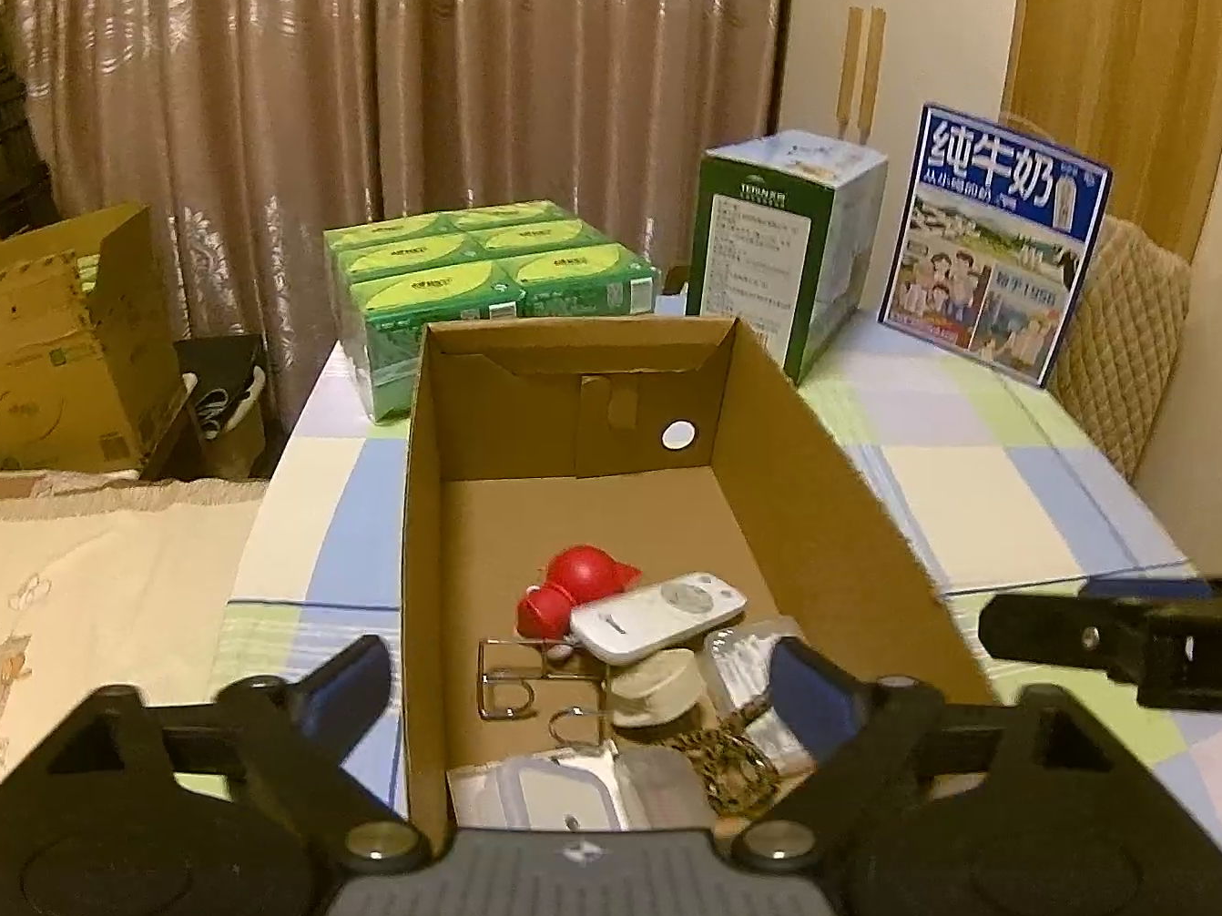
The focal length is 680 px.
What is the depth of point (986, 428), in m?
0.595
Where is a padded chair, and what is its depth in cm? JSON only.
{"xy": [1131, 338], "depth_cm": 74.6}
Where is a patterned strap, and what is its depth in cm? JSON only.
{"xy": [732, 762], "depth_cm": 30.5}
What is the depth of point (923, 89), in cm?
77.6
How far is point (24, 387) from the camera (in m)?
0.818
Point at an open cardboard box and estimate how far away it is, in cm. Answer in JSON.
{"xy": [835, 483], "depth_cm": 33.5}
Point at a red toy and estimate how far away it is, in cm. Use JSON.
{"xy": [566, 587], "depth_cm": 37.1}
